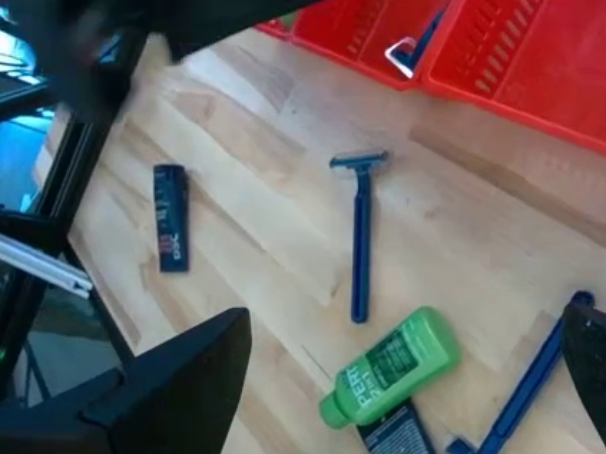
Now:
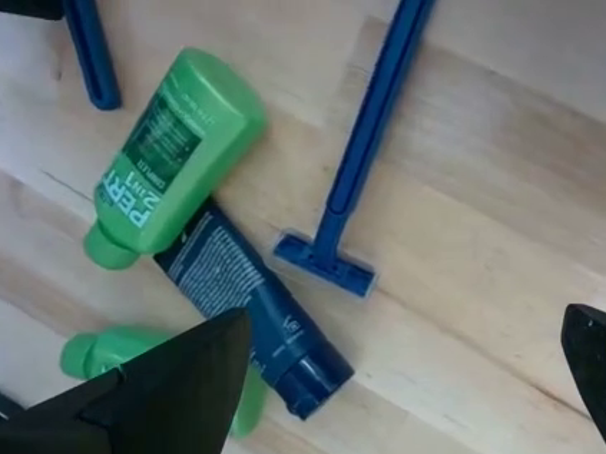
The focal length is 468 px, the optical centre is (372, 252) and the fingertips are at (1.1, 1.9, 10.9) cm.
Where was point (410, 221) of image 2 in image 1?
out of view
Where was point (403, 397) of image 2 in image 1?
out of view
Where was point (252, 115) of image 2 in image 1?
[453, 356]
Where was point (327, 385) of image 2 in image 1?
out of view
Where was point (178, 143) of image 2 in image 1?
[403, 363]
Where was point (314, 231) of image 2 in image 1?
[479, 443]
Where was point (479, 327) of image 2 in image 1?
out of view
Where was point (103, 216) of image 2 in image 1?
[339, 392]
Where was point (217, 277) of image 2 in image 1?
out of view
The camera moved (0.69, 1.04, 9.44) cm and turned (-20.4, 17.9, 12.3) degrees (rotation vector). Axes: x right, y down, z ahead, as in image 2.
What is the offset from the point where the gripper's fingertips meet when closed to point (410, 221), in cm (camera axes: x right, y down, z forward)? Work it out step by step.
In image 1: out of view, so can't triangulate
Depth by eye ≈ 17.4 cm
Right of the camera = (x - centre x) * depth / focal length = (410 - 372) * 17.4 / 468 = 1.4 cm
Down from the camera = (y - centre y) * depth / focal length = (221 - 252) * 17.4 / 468 = -1.2 cm
From the fingertips = (right, down, depth) - fingertips = (1.4, -1.2, 17.4) - (1.1, 1.9, 10.9) = (0.3, -3.1, 6.5) cm
Between the fingers? no
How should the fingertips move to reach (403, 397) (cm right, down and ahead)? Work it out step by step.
In image 1: out of view, so can't triangulate
Depth by eye ≈ 19.7 cm
Right of the camera = (x - centre x) * depth / focal length = (403 - 372) * 19.7 / 468 = 1.3 cm
Down from the camera = (y - centre y) * depth / focal length = (397 - 252) * 19.7 / 468 = 6.1 cm
From the fingertips = (right, down, depth) - fingertips = (1.3, 6.1, 19.7) - (1.1, 1.9, 10.9) = (0.2, 4.2, 8.8) cm
Between the fingers? no
